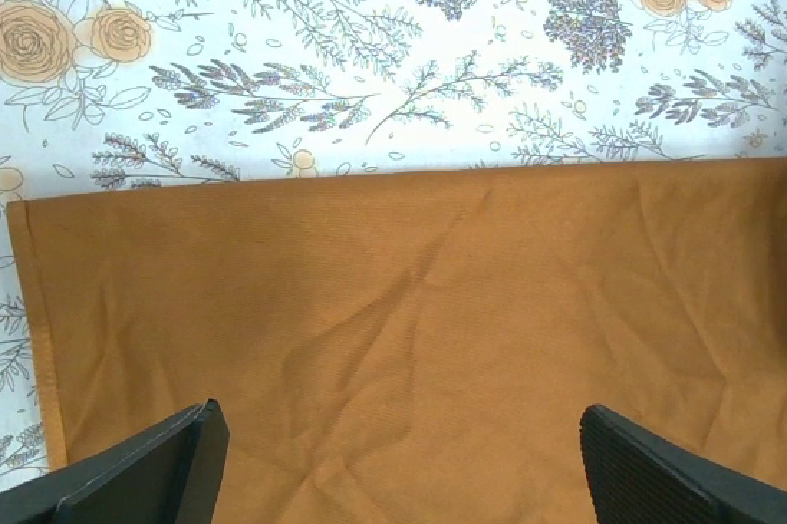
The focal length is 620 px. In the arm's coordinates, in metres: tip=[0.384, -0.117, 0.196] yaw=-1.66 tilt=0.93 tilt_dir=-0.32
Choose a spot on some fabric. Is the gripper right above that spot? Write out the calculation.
Fabric: at (402, 316)
Going straight down, the gripper lands at: (302, 376)
Error right in the picture ~ 0.053 m
Error up in the picture ~ 0.032 m
Picture right, in the arm's axes = (cos(yaw), sin(yaw)) = (cos(-1.66), sin(-1.66)) = (-0.089, -0.996)
Picture up, in the arm's axes = (-sin(yaw), cos(yaw)) = (0.996, -0.089)
Move = error right * picture right + error up * picture up = 0.053 * (-0.089, -0.996) + 0.032 * (0.996, -0.089) = (0.027, -0.056) m
Goal = tip + move = (0.384, -0.117) + (0.027, -0.056) = (0.411, -0.173) m
Distance to move = sqrt(0.027**2 + (-0.056)**2) = 0.062 m
Lined up (within 0.02 m)? 0.062 >= 0.02, so no
